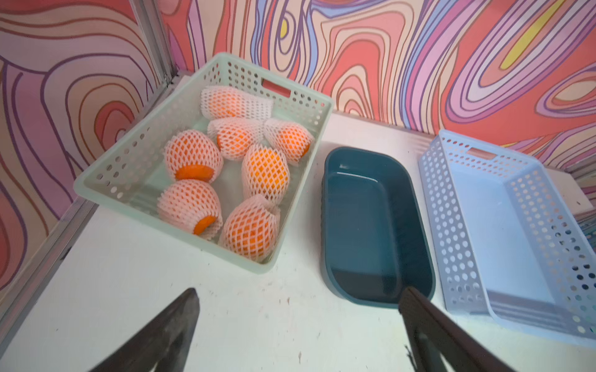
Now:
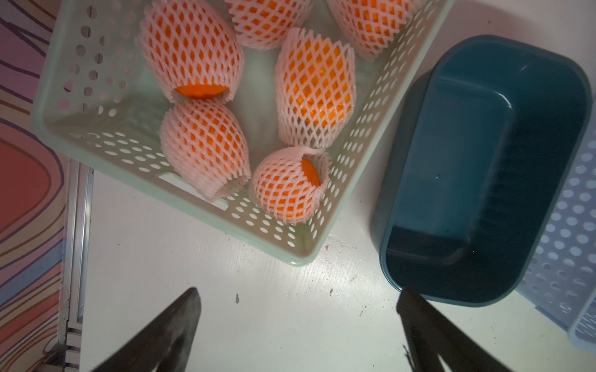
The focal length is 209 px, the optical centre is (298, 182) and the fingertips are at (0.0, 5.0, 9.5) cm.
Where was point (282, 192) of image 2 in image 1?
[246, 220]
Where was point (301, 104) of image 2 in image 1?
[258, 175]
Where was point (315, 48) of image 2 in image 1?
[264, 151]
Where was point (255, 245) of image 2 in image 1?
[226, 257]
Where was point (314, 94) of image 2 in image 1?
[265, 170]
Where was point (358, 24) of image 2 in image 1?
[285, 146]
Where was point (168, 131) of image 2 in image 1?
[169, 189]
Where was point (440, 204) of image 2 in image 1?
[367, 248]
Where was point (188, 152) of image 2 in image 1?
[182, 196]
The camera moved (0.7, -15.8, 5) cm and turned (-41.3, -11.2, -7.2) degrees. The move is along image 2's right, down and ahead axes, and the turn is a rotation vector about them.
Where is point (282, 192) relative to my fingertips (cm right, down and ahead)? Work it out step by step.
In image 1: (246, 220)
Lens distortion: small
With the camera's turn undone = (246, 220) rotated by (41.3, 11.2, 7.2) degrees = (291, 52)
Disparity in y = 52 − 192 = -140 px
Pixels from centre = 52 − 182 = -130 px
Depth = (focal length × move down − pixels from centre × move ahead) / disparity = (209 × (-15.8) − (-130) × 5) / (-140) = (-3302.2 − (-650)) / (-140) = -2652.2 / (-140) = 18.9 cm
Right of the camera = (x − centre x) × depth / focal length = (282 − 298) × 18.9 / 209 = -1.4 cm
Down from the camera = (y − centre y) × depth / focal length = (192 − 182) × 18.9 / 209 = 0.9 cm
Offset = (right, down, depth) − fingertips = (-1.4, 0.9, 18.9) − (0.0, 5.0, 9.5) = (-1.4, -4.1, 9.4) cm
If I closed now, would that point be between the fingertips? no
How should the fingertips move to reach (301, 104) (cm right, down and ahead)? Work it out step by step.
In image 1: (258, 175)
Lens distortion: small
With the camera's turn undone = (258, 175) rotated by (41.3, 11.2, 7.2) degrees = (308, -17)
Disparity in y = -17 − 104 = -121 px
Pixels from centre = -17 − 182 = -199 px
Depth = (focal length × move down − pixels from centre × move ahead) / disparity = (209 × (-15.8) − (-199) × 5) / (-121) = (-3302.2 − (-995)) / (-121) = -2307.2 / (-121) = 19.1 cm
Right of the camera ≈ 0.3 cm
Down from the camera ≈ -6.7 cm
Offset = (right, down, depth) − fingertips = (0.3, -6.7, 19.1) − (0.0, 5.0, 9.5) = (0.3, -11.7, 9.6) cm
If I closed now, would that point be between the fingertips? no
